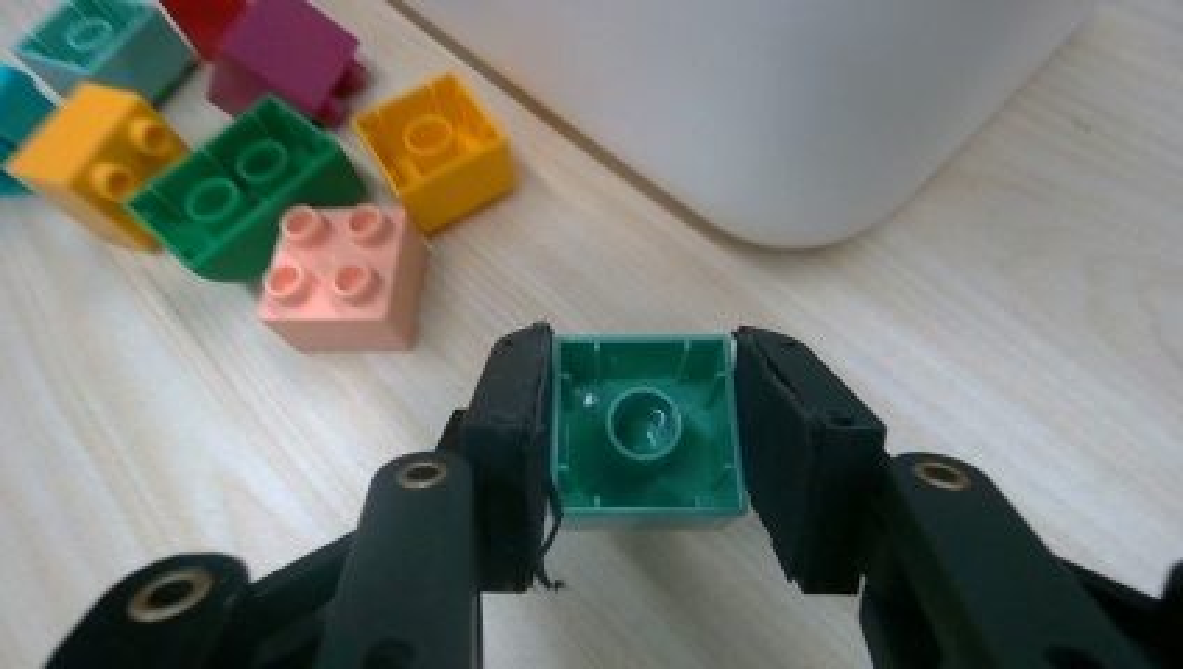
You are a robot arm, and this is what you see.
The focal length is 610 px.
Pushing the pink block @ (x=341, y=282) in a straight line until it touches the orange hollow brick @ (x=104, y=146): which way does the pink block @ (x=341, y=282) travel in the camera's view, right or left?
Left
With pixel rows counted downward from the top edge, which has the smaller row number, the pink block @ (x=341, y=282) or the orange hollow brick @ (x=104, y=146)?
The orange hollow brick
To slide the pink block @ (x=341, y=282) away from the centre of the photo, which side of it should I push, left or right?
Right
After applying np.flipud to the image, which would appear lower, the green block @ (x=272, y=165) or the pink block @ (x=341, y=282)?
The green block
